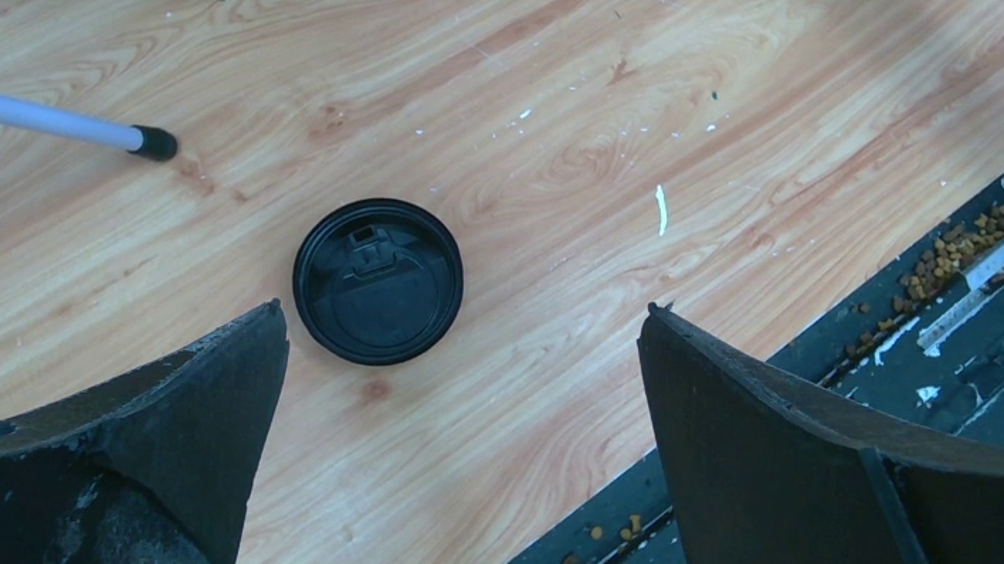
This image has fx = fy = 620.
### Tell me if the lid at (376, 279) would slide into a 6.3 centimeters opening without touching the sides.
nope

